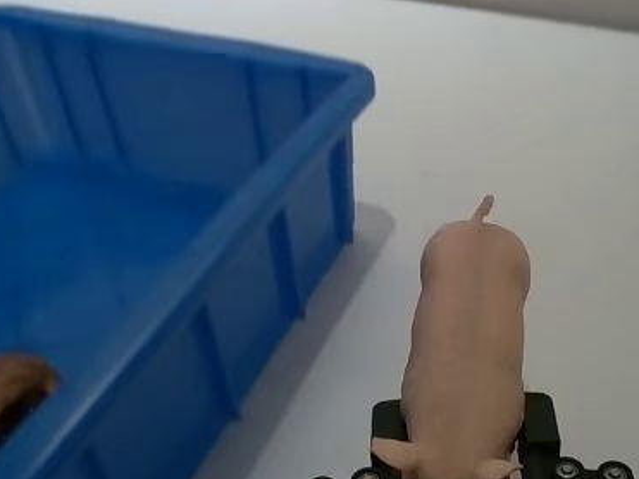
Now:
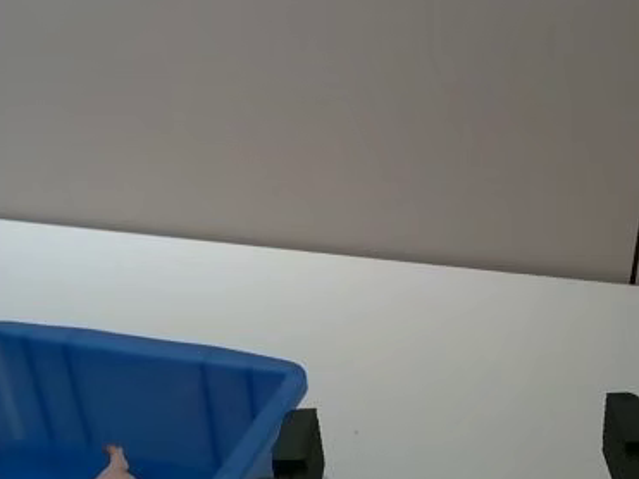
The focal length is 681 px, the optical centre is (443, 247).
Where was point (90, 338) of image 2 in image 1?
[115, 28]
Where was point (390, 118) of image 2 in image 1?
out of view
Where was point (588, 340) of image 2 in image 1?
out of view
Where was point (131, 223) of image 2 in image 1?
out of view
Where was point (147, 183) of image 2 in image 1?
out of view
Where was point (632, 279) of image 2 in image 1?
out of view
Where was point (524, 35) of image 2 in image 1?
out of view
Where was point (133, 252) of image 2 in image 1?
out of view
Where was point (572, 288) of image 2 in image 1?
out of view
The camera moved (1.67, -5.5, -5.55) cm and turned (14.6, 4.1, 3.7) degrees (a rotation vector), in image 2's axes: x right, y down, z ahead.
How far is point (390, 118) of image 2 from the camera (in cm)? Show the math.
Same point in image 1: out of view, so can't triangulate
Estimated depth ≈ 54.5 cm
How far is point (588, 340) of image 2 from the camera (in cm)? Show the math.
Same point in image 1: out of view, so can't triangulate
Estimated depth ≈ 48.5 cm
